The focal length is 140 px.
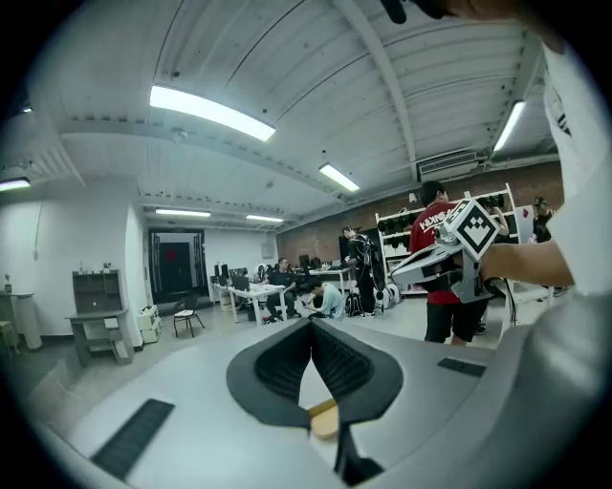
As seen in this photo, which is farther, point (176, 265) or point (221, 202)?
point (176, 265)

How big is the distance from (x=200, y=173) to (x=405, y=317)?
4.526 m

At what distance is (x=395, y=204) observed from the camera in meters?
3.535

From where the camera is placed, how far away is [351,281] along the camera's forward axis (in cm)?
418.2

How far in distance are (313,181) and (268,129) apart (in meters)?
2.006

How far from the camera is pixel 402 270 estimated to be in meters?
0.246

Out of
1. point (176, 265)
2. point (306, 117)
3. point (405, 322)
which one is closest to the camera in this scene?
point (306, 117)

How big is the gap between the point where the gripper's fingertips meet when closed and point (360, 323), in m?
2.738

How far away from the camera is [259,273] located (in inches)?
159.13

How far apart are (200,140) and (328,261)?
4.460 meters

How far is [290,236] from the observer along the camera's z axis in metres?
5.851

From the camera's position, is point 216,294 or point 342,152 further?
point 216,294

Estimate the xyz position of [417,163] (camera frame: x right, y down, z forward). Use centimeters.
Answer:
(234.0, -175.7, 242.9)

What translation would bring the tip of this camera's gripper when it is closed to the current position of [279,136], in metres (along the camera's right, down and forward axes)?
(-0.421, -1.626, 1.658)

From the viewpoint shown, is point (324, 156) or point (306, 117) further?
point (324, 156)

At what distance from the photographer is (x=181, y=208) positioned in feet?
9.241

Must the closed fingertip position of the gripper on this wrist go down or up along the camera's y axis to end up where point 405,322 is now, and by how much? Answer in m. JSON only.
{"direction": "down", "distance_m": 1.220}

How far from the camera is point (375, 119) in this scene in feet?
5.076

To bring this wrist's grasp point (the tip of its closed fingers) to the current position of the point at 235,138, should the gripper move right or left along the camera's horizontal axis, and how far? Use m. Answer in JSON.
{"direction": "left", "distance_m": 1.034}

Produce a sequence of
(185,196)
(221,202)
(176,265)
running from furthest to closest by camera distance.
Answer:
(176,265), (221,202), (185,196)

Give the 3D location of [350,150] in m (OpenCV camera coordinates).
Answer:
(0.741, -1.679, 2.233)

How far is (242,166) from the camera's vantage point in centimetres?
229.9

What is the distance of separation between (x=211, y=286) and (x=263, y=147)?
15.808 ft

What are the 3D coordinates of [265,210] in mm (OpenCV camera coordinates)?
(-1414, -1139, 4565)

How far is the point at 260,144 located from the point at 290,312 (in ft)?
10.027

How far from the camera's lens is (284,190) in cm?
347.3

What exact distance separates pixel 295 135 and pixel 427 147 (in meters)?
2.515
